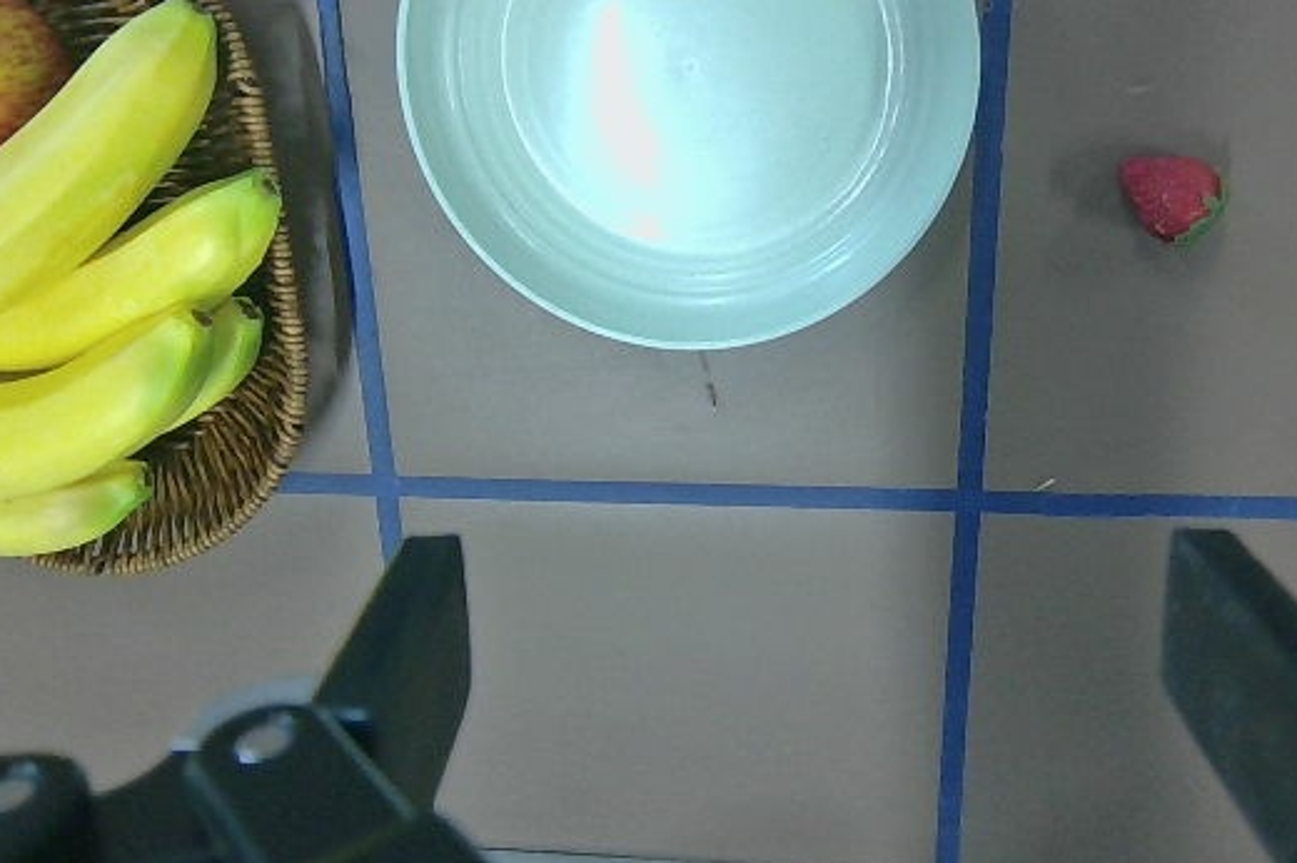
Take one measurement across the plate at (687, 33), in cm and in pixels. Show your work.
Physical size ≈ 19.7 cm
Opposite edges: (397, 54), (978, 54)
Size in the image = 978 - 397 = 581 px
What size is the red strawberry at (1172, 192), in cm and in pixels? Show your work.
Physical size ≈ 2.9 cm
Opposite edges: (1172, 155), (1172, 240)
Size in the image = 240 - 155 = 85 px
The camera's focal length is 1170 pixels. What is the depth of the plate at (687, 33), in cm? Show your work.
Distance = focal length * physical size / size in the image = 1170 * 19.7 / 581 = 39.7 cm
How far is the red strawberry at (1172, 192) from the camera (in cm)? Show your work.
Distance = focal length * physical size / size in the image = 1170 * 2.9 / 85 = 39.9 cm
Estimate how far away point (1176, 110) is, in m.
0.410
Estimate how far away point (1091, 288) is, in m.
0.433
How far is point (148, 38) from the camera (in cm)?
37.3
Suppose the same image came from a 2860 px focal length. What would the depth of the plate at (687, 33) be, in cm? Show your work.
Distance = focal length * physical size / size in the image = 2860 * 19.7 / 581 = 97.0 cm
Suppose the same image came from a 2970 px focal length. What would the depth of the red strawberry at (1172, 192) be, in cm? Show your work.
Distance = focal length * physical size / size in the image = 2970 * 2.9 / 85 = 101.3 cm
